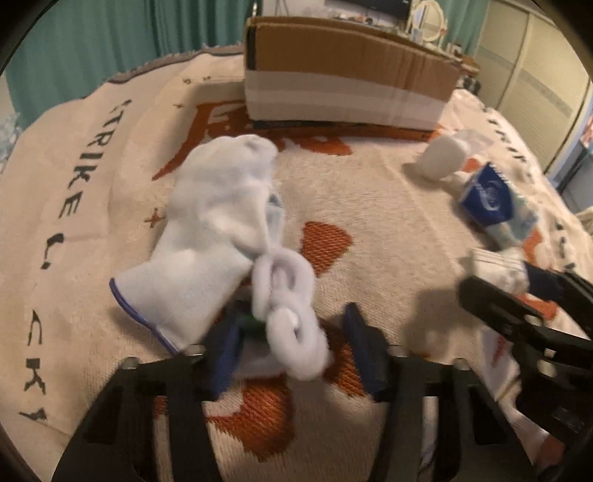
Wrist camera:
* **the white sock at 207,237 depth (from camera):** 10.3 centimetres
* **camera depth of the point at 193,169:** 11.1 centimetres
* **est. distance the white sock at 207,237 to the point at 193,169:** 4.1 centimetres
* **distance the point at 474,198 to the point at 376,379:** 15.9 centimetres
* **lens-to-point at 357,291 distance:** 12.5 centimetres
